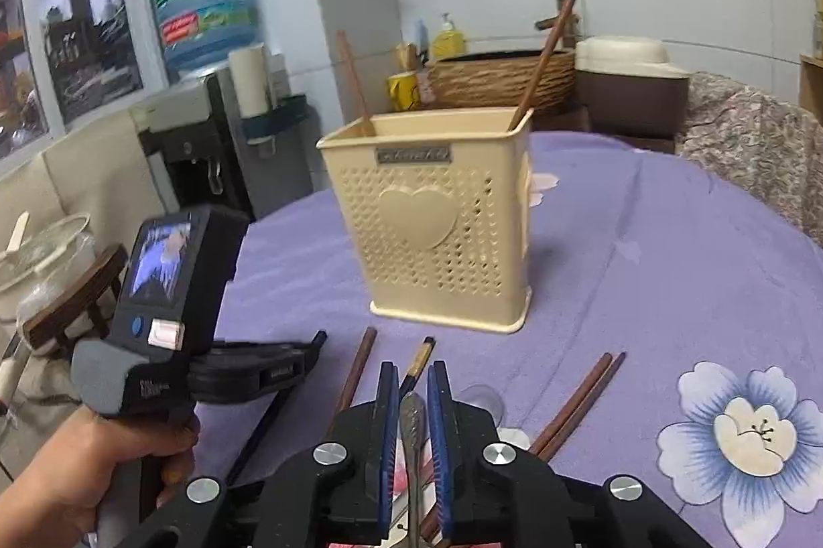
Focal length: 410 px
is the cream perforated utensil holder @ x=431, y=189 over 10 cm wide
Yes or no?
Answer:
Yes
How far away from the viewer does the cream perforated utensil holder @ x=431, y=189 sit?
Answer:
The cream perforated utensil holder @ x=431, y=189 sits about 26.1 cm away.
